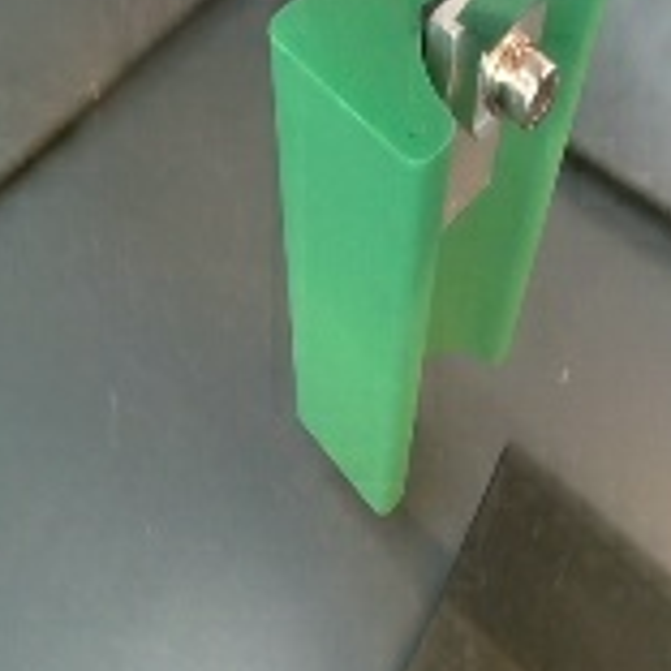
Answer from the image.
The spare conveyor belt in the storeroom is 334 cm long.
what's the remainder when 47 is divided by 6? The remainder is 5.
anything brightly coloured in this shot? Yes, there's a bright green part.
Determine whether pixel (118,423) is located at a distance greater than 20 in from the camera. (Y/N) N.
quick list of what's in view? green angled part, metal bolt, dark grey surface, darker flat patch
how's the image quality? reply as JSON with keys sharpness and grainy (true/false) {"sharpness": "soft", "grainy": true}
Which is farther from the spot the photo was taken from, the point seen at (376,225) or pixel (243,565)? pixel (243,565)
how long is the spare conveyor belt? 334 cm
